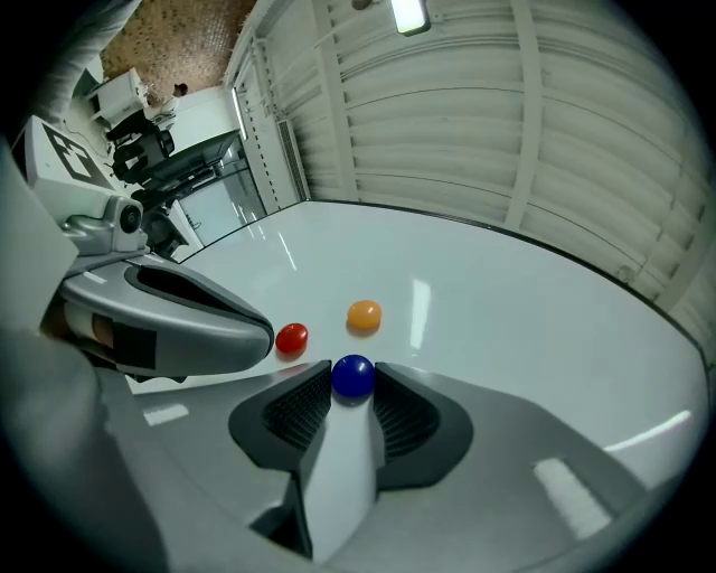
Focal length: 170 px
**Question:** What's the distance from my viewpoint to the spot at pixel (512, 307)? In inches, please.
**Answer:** approx. 5.0 inches

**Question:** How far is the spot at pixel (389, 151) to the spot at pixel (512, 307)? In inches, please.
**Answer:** approx. 73.0 inches

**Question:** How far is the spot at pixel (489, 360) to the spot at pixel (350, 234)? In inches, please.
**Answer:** approx. 10.5 inches

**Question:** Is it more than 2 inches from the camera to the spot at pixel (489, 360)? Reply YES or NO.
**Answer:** YES

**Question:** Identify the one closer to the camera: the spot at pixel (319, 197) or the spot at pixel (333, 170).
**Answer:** the spot at pixel (333, 170)

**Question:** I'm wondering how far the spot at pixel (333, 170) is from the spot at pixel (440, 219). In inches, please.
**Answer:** approx. 90.2 inches

